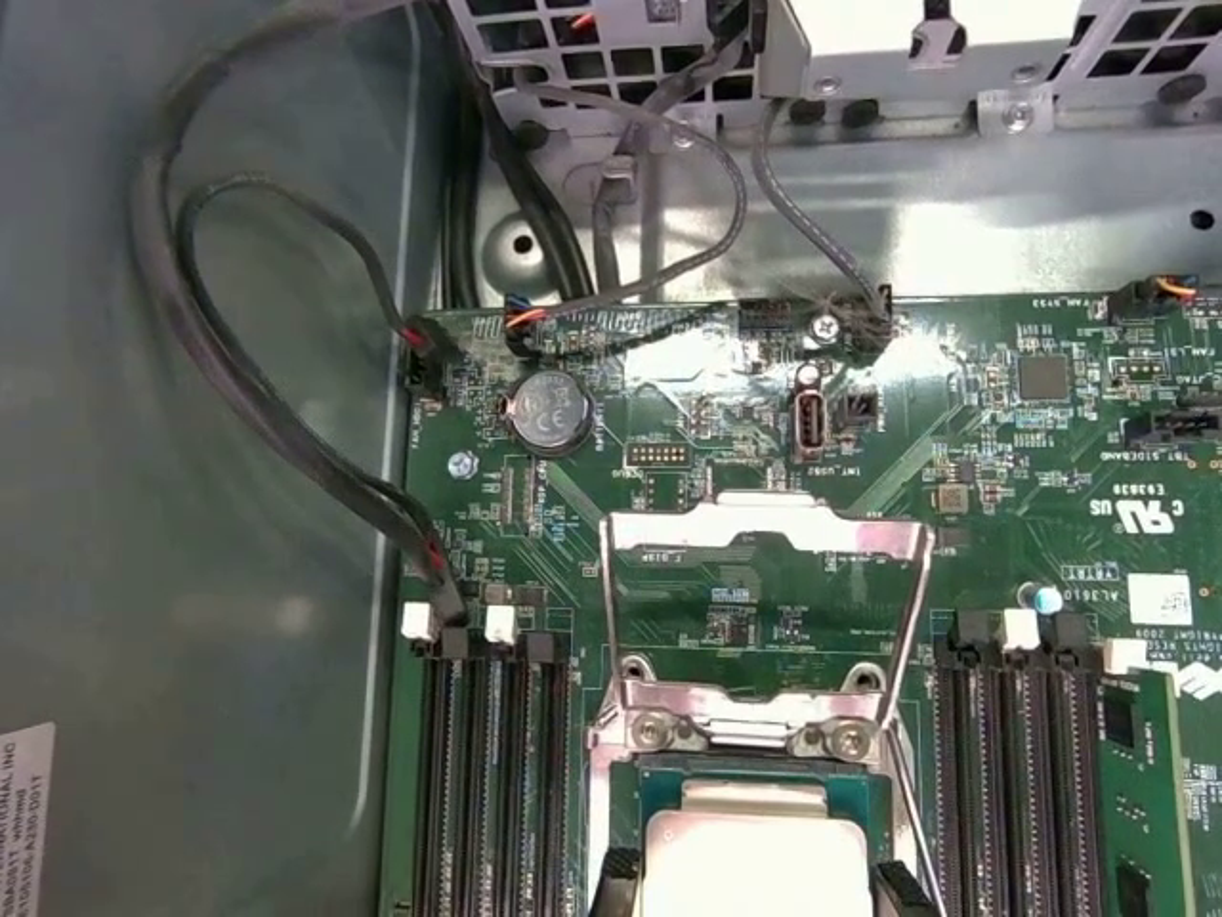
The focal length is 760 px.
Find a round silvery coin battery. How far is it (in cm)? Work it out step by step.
Position in the image: (552, 407)
Edge pixels: (526, 377), (575, 450)
Size in pixels = sqrt((575 - 526)^2 + (450 - 377)^2) = 88 px
Real size ≈ 2.3 cm
Distance = focal length * real size / size in pixels = 760 * 2.3 / 88 = 19.9 cm
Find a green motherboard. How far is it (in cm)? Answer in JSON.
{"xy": [669, 411], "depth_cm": 19.6}
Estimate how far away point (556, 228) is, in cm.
22.0
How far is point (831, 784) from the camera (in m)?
0.152
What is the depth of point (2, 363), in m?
0.091
